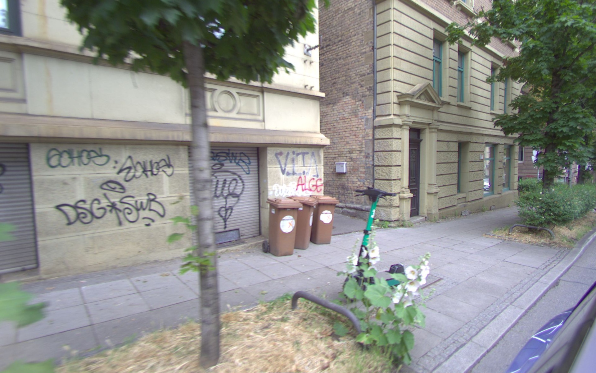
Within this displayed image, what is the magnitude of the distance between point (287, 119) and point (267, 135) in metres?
0.71

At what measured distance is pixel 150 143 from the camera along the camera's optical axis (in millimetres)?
4412

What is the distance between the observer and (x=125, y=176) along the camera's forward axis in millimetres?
4214

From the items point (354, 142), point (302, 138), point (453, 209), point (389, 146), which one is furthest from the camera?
point (453, 209)

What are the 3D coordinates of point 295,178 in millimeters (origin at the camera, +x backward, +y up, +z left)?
(-6233, 90, -21)

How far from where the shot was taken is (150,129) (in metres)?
4.31

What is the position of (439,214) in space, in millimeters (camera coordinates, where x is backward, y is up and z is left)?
(-9983, -968, -4708)

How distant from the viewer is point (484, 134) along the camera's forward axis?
12.6m

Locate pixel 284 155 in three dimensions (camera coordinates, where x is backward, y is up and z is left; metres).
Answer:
(-6.03, 0.51, 0.18)

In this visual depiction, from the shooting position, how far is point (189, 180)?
513 cm

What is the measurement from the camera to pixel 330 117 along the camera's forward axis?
10228 mm

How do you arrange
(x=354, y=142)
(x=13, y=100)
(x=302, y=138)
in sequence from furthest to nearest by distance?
(x=354, y=142)
(x=302, y=138)
(x=13, y=100)

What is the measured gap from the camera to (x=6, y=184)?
3.64m

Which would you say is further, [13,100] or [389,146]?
[389,146]

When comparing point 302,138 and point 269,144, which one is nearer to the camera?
point 269,144

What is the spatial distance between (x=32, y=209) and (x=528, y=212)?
9.78 m

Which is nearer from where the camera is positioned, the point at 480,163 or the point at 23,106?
the point at 23,106

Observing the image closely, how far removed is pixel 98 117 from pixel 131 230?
59.9 inches

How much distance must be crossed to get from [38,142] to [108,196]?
3.12 ft

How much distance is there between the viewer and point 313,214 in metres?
5.79

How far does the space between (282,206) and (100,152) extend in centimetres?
266

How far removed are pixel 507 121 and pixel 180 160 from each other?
27.9 ft

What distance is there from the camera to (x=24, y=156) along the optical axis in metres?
3.76
